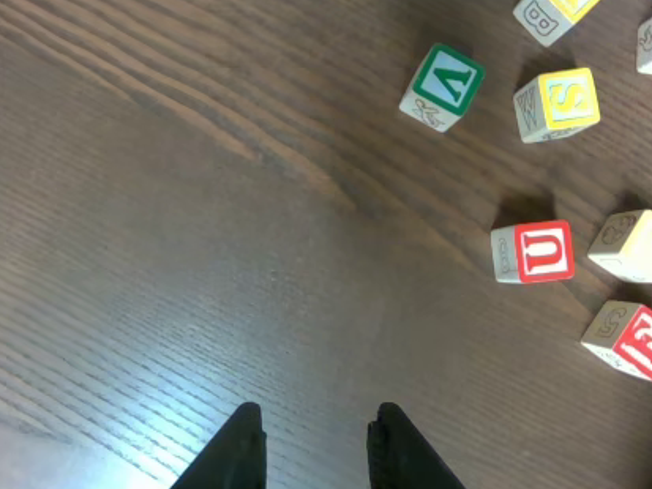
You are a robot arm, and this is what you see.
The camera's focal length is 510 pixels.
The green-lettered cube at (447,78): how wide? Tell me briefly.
The span of the green-lettered cube at (447,78) from edge to edge is 1.3 inches.
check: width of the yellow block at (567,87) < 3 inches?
yes
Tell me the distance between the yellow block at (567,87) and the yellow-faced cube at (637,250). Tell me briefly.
From the yellow block at (567,87) to the yellow-faced cube at (637,250) it is 3.6 inches.
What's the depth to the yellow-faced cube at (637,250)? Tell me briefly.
The yellow-faced cube at (637,250) is at a depth of 10.5 inches.
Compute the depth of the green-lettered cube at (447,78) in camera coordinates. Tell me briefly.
The camera is separated from the green-lettered cube at (447,78) by 10.3 inches.
